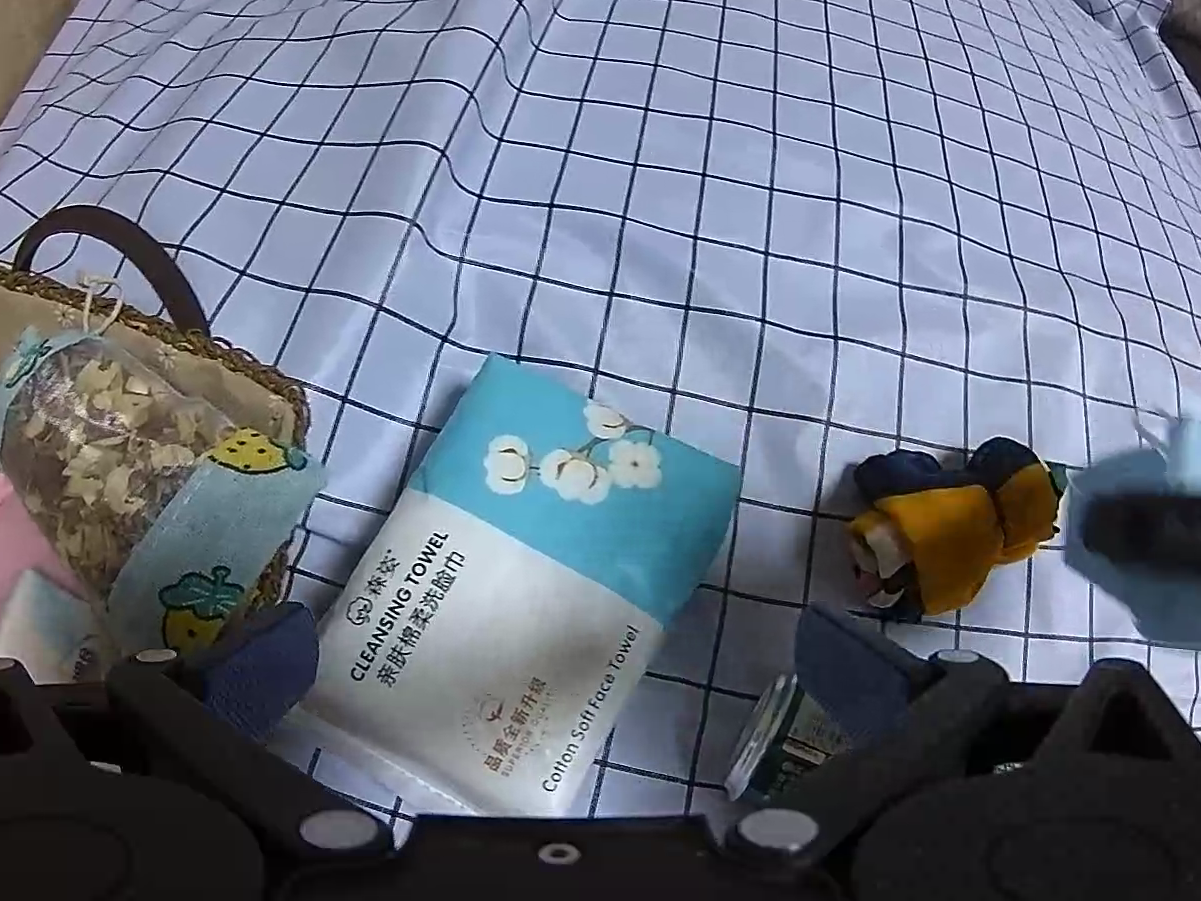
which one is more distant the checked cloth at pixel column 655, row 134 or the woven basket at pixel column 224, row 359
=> The checked cloth
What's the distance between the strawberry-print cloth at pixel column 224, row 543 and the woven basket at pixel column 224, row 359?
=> 7.1 centimeters
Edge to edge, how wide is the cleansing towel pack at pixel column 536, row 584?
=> 9.8 centimeters
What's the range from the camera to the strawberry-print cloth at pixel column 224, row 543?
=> 18.2 centimeters
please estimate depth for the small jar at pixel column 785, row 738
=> 22.4 centimeters
